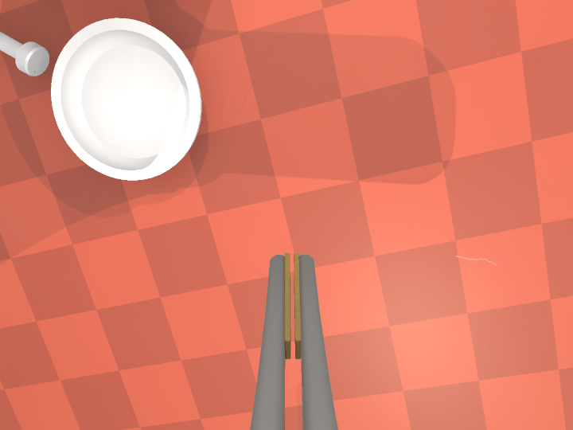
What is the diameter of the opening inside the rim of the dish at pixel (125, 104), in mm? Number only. 48
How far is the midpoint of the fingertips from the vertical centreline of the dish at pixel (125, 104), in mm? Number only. 77
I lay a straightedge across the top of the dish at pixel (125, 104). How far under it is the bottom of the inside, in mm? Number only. 6
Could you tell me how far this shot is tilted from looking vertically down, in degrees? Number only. 15
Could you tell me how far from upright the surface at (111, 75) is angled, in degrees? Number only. 90
